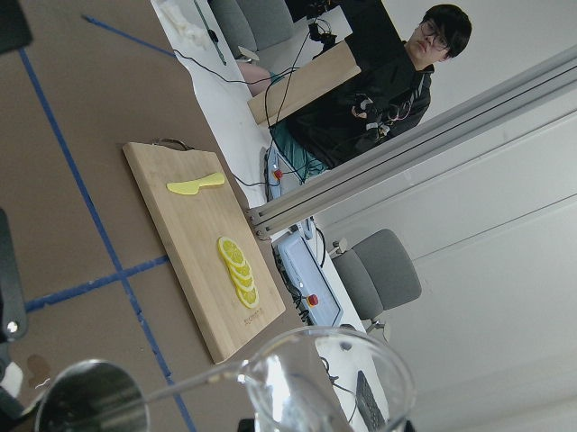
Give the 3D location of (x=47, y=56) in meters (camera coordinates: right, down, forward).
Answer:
(-0.315, -0.206, 0.540)

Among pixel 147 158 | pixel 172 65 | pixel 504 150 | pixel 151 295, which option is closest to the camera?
pixel 151 295

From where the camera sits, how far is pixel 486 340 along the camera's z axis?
101.08 inches

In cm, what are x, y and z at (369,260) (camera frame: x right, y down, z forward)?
(45.3, 26.2, 237.5)

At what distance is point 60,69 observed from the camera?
55.1 cm

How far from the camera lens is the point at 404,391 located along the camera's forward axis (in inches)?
6.13

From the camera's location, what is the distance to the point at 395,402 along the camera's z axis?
152 mm

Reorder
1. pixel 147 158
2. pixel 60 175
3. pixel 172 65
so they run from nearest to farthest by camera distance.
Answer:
pixel 60 175
pixel 147 158
pixel 172 65

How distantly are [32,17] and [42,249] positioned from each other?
0.336 meters

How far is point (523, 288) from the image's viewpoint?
2.465 meters

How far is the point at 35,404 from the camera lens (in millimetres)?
185

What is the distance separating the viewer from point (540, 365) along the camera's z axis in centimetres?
248.9

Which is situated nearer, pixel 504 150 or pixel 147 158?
pixel 147 158

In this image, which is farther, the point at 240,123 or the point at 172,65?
the point at 240,123

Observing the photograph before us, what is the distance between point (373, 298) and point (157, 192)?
1.948 m

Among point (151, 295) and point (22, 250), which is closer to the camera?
point (22, 250)

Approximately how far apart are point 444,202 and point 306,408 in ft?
8.381

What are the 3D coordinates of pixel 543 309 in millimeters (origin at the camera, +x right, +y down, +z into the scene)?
(1492, 558, 2446)

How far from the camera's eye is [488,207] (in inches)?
96.87

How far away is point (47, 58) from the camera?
538 mm

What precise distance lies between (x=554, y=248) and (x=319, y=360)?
8.754ft

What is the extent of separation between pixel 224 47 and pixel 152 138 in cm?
99.8

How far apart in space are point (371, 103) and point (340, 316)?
2.322 feet
